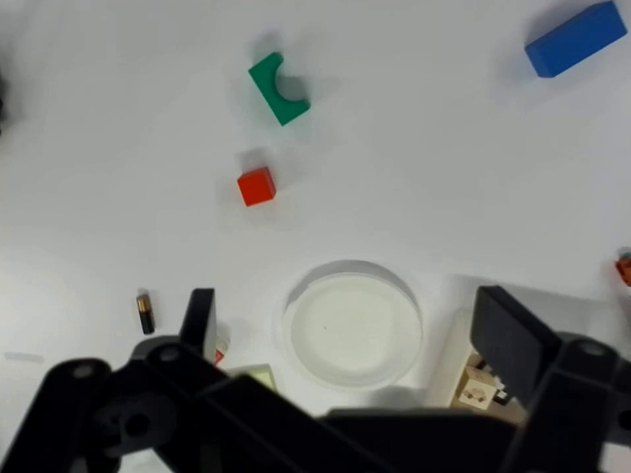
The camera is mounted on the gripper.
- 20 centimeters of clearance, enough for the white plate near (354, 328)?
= Yes
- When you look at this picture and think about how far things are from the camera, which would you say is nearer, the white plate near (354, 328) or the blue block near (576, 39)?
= blue block
